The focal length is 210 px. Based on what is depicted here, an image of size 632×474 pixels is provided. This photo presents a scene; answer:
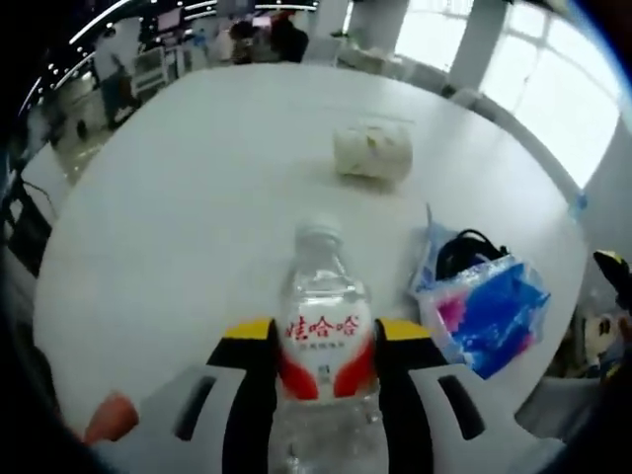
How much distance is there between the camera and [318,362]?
0.263 ft

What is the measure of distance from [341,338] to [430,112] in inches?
28.85

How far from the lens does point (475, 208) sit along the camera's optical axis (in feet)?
0.866

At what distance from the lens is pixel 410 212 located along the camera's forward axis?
22.7 centimetres

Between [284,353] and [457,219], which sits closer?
[284,353]

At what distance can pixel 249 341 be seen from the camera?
0.264 feet

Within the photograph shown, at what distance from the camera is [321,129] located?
311mm

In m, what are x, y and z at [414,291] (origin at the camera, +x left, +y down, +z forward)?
(-0.069, 0.046, 0.146)

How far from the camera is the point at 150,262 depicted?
0.140 meters

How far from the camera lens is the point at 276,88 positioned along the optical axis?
1.424 feet

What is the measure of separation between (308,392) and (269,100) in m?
0.475

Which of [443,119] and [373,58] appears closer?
[443,119]

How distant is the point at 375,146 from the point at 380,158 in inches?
0.57

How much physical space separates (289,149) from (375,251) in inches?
6.88

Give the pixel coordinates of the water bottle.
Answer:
(324, 355)

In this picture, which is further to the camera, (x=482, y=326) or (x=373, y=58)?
(x=373, y=58)

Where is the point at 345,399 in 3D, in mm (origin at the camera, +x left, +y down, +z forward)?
(-10, 80, 76)

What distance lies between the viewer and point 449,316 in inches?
4.98
